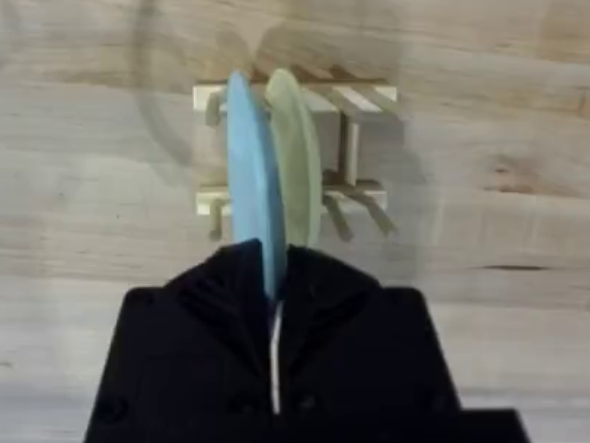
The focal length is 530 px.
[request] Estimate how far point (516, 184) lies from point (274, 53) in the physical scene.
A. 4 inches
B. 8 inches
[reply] B. 8 inches
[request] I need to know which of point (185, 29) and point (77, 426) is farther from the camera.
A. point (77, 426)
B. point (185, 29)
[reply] A. point (77, 426)
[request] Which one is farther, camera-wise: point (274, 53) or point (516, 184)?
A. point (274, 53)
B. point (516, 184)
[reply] B. point (516, 184)
